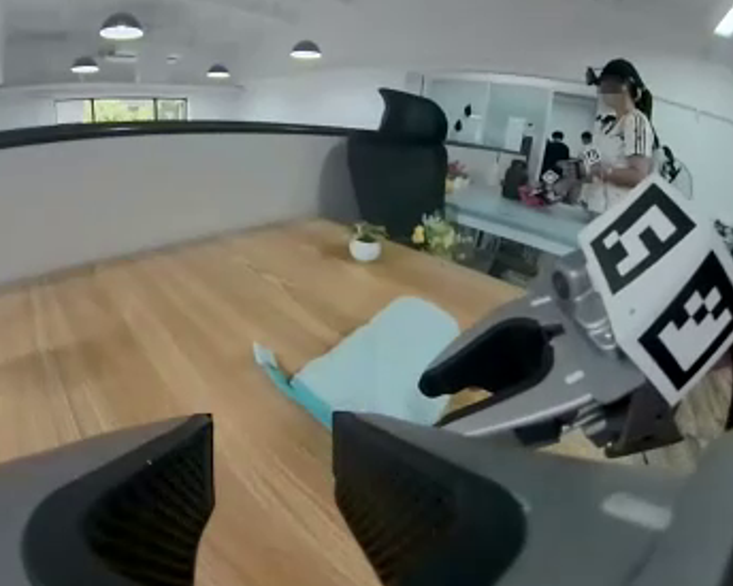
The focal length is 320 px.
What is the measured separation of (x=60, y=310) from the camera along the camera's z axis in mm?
330

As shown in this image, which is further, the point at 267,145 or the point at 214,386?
the point at 267,145

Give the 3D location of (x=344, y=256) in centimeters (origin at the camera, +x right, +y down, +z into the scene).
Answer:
(-4.6, -7.7, 67.9)

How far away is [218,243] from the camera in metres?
0.637

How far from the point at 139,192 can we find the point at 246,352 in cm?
42.2

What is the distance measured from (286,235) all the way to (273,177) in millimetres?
170

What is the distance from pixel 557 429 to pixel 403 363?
19.6 cm

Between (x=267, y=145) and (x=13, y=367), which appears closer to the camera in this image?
(x=13, y=367)

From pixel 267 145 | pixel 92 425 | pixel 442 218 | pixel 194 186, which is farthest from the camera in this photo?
pixel 442 218

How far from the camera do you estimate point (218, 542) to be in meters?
0.178

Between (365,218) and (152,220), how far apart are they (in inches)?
24.71

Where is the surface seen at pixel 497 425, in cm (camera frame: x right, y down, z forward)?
(7.4, 7.2, 17.5)

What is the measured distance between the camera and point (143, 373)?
28.7 cm

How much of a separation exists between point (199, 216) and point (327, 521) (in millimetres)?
639

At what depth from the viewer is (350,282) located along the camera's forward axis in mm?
575

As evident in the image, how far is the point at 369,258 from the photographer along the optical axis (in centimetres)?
65.5

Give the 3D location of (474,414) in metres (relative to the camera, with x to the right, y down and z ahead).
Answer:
(0.066, 0.072, 0.193)

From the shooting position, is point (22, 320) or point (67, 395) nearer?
point (67, 395)

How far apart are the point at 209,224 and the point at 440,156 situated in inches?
36.04

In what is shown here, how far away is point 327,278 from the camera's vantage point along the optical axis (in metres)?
0.574

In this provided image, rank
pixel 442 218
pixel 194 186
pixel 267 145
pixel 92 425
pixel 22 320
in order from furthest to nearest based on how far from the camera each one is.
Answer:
pixel 442 218, pixel 267 145, pixel 194 186, pixel 22 320, pixel 92 425

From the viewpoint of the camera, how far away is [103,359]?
28.5 centimetres

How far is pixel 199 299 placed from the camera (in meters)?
0.437
